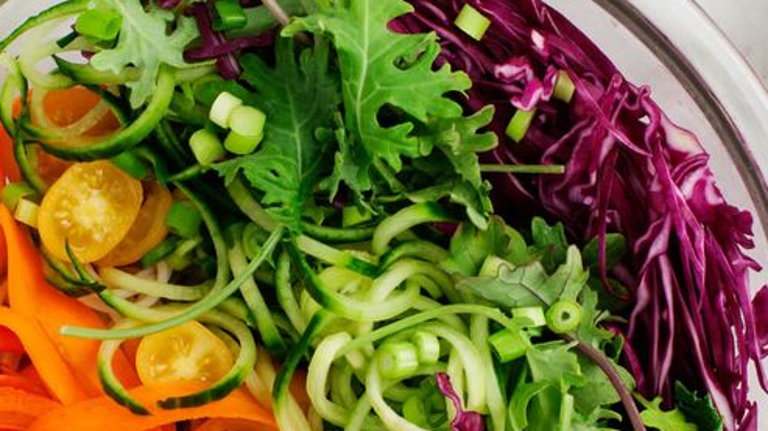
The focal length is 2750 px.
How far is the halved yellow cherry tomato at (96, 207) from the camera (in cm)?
68.2
